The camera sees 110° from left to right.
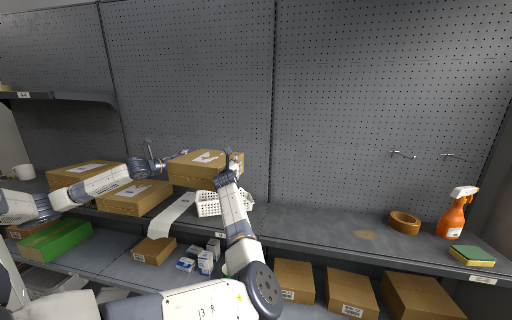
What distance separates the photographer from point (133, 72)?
972 mm

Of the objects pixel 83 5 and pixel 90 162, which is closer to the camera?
pixel 83 5

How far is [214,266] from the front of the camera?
1.072m

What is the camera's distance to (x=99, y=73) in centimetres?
101.8

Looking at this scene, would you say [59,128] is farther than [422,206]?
Yes

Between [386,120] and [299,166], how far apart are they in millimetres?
422

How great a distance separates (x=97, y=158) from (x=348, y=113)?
1527 millimetres

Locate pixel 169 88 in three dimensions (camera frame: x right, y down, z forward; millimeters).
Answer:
(-455, -376, 954)

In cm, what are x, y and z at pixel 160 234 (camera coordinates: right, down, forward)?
(-42.5, 33.2, 80.8)

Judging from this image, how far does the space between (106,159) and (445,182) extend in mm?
1859

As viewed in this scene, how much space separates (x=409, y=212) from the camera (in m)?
0.871

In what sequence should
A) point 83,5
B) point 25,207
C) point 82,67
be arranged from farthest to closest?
point 82,67 > point 83,5 > point 25,207

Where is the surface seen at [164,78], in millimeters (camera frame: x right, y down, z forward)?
(-476, -424, 945)

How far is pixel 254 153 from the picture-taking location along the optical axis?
955 mm

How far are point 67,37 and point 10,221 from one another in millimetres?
1144

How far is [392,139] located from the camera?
798 mm

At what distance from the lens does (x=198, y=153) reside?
0.861 meters

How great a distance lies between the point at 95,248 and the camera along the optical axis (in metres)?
1.191

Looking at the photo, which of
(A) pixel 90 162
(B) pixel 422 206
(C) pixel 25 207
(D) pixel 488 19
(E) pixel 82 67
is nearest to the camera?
(C) pixel 25 207

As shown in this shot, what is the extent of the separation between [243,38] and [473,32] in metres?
0.852

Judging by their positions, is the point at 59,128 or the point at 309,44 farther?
the point at 59,128

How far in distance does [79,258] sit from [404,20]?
2034 millimetres

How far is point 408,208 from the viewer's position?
3.056ft
